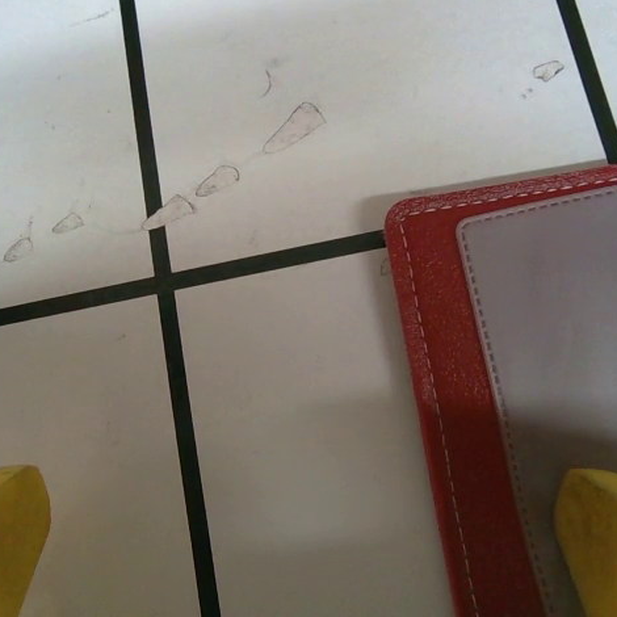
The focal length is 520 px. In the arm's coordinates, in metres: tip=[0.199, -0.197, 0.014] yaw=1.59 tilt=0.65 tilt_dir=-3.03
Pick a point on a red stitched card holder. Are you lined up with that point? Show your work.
Red stitched card holder: pixel (494, 465)
Going straight down, the gripper lands at: (305, 485)
Offset right in the image ~ 0.035 m
Offset up in the image ~ 0.004 m
Image right, in the arm's axes = (cos(yaw), sin(yaw)) = (cos(1.59), sin(1.59)) = (-0.019, 1.000)
Image up, in the arm's axes = (-sin(yaw), cos(yaw)) = (-1.000, -0.019)
Move = offset right * image right + offset up * image up = 0.035 * (-0.019, 1.000) + 0.004 * (-1.000, -0.019) = (-0.005, 0.035) m
Target = tip + move = (0.199, -0.197) + (-0.005, 0.035) = (0.194, -0.162) m
Length of the move = sqrt((-0.005)**2 + 0.035**2) = 0.035 m
Lined up (within 0.02 m)? 0.035 >= 0.02, so no
